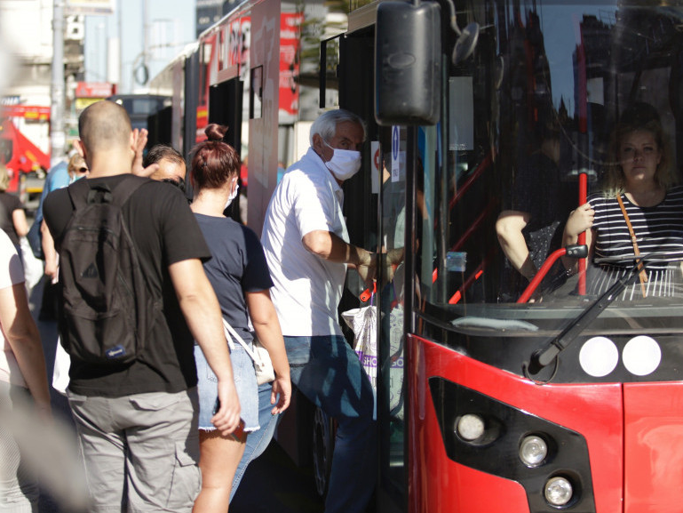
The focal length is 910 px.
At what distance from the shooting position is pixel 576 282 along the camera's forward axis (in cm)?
311

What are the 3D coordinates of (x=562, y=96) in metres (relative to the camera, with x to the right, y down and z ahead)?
(0.75, -0.54, 3.09)

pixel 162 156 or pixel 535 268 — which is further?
pixel 162 156

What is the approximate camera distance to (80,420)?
3005 mm

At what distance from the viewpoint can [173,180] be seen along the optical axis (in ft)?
17.5

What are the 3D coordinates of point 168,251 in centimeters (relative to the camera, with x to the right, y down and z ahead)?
(-56, -2, 291)

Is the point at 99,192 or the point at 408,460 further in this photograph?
the point at 408,460

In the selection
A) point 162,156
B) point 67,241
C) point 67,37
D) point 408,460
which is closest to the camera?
point 67,241

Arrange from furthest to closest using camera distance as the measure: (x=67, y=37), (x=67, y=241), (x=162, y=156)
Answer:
(x=67, y=37) → (x=162, y=156) → (x=67, y=241)

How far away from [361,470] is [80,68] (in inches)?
1170

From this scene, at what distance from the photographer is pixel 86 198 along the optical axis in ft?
9.52

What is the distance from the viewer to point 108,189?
2905mm

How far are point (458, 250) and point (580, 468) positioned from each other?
2.75 feet

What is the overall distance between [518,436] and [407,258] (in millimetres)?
794

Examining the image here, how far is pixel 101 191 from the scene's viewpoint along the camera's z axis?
114 inches

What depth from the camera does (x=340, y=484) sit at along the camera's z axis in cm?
419

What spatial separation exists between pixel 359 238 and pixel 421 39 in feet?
6.35

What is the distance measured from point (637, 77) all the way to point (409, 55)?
0.83 meters

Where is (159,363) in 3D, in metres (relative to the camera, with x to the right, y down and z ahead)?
(-0.59, 0.35, 2.95)

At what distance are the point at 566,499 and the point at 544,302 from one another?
0.66m

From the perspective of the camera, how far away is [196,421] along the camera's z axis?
312cm

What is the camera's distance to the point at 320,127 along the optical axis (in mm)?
4316
